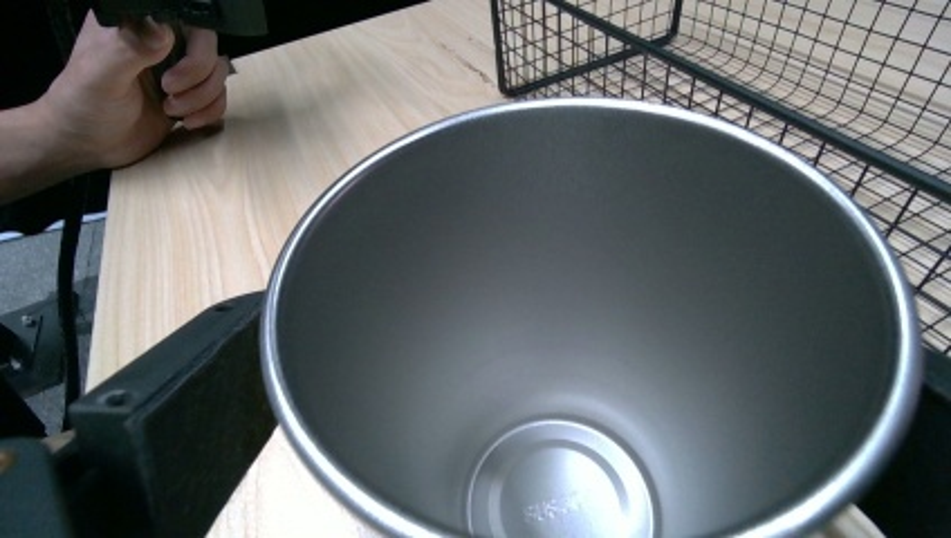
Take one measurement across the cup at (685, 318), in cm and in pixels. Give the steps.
Physical span ≈ 6.6 cm
Edges: (263, 318), (916, 318)
Span in pixels = 916 − 263 = 653 px
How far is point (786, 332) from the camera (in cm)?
8.4
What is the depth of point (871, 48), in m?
0.32
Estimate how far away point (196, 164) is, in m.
0.32
